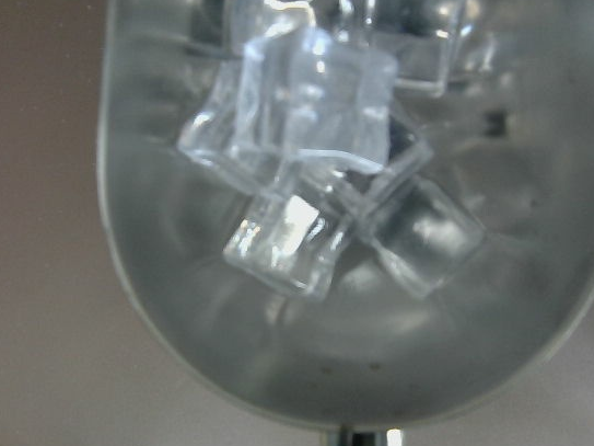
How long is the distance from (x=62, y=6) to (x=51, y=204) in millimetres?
108

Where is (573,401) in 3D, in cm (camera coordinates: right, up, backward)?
(20.5, -13.2, -36.8)

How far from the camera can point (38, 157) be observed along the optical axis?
27.6 centimetres

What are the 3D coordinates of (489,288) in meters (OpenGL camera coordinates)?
(0.079, -0.027, -0.207)

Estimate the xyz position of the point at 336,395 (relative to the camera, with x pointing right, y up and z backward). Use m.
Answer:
(0.011, -0.047, -0.136)

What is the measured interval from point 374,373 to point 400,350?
0.151ft

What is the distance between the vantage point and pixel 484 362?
21.6 centimetres

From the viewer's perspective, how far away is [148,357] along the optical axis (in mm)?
348

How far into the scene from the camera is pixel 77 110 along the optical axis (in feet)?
0.865

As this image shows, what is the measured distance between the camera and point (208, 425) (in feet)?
1.254

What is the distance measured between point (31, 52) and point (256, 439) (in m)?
0.304

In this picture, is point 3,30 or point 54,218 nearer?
point 3,30

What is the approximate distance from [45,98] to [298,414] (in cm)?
21.3

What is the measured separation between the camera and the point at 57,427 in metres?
0.384

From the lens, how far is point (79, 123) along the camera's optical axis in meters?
0.267

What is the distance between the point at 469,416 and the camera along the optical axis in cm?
37.6

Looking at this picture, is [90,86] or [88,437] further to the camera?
[88,437]

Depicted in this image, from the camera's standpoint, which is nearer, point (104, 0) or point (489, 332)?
point (489, 332)

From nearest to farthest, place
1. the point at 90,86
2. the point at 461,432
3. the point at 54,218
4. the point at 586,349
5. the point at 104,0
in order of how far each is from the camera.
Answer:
1. the point at 104,0
2. the point at 90,86
3. the point at 54,218
4. the point at 586,349
5. the point at 461,432

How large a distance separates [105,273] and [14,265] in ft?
0.180

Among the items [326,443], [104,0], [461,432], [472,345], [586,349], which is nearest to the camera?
[326,443]

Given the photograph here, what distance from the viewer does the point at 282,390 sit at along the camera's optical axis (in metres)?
0.164

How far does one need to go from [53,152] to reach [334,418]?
0.754ft
